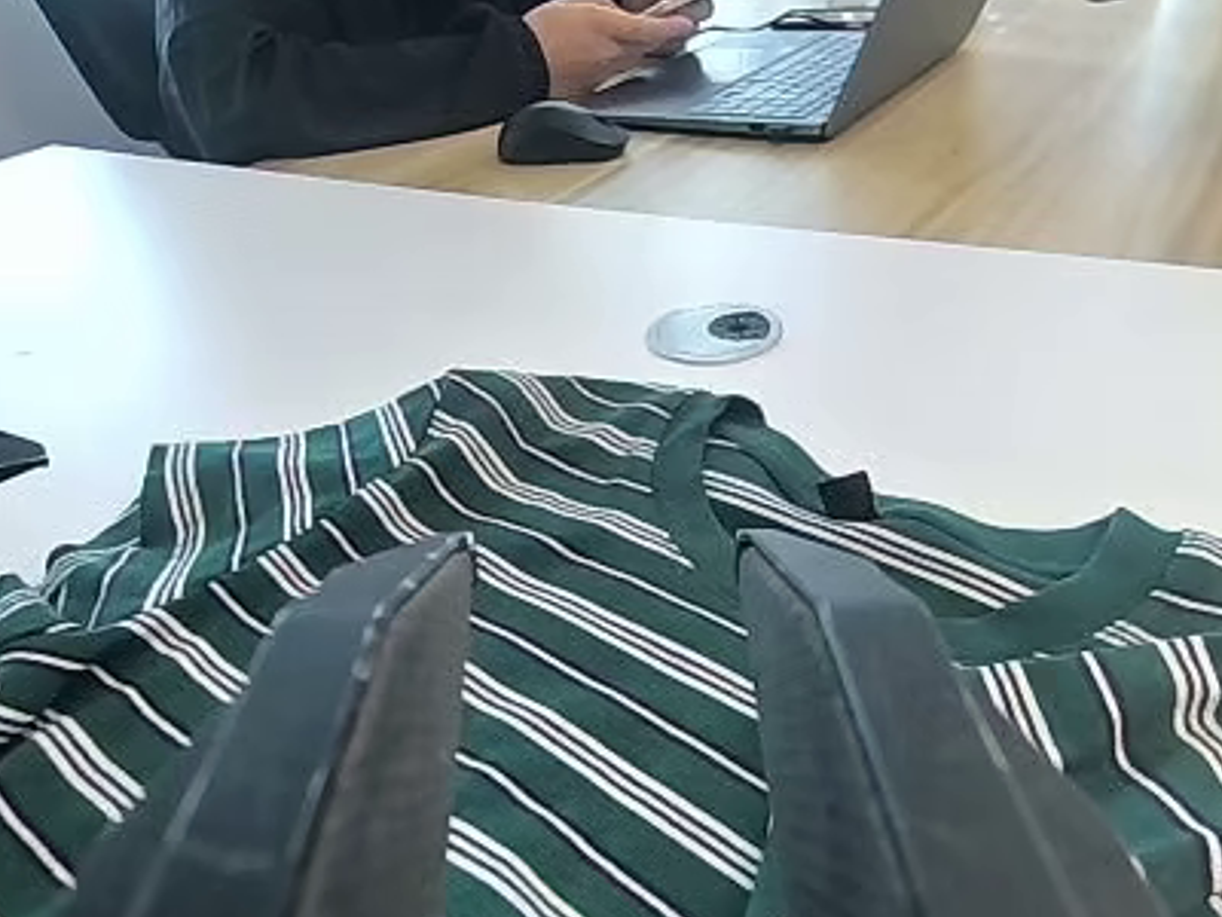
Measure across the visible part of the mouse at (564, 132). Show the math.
Physical size ≈ 8.6 cm
Edge pixels: (502, 132), (624, 132)
Size in the image = 624 - 502 = 122 px
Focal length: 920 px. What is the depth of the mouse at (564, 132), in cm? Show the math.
Depth = focal length · physical size / size in the image = 920 · 8.6 / 122 = 64.9 cm
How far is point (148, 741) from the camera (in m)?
0.237
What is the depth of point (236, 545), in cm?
29.7
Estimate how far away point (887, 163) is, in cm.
57.0
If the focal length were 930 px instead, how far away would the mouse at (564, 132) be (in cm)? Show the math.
Depth = focal length · physical size / size in the image = 930 · 8.6 / 122 = 65.6 cm
